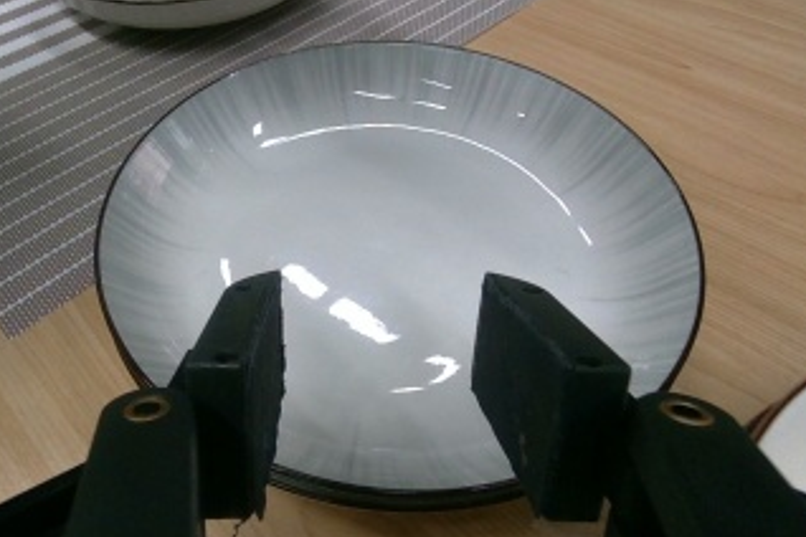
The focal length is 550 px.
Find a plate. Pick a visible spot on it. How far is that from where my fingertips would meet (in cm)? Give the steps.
Where the fingertips would meet: pixel (369, 325), depth ≈ 11.2 cm
Plate: pixel (383, 170), depth ≈ 21.6 cm
Ahead = object depth - fingertip depth = 21.6 - 11.2 = 10.4 cm
Right of the fingertips ≈ 1.4 cm
Down from the fingertips ≈ -5.4 cm
Distance = √(ahead² + right² + down²) = √(10.4² + 1.4² + (-5.4)²) = 11.8 cm
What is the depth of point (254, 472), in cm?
7.7
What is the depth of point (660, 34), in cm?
29.4
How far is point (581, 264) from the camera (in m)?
0.182
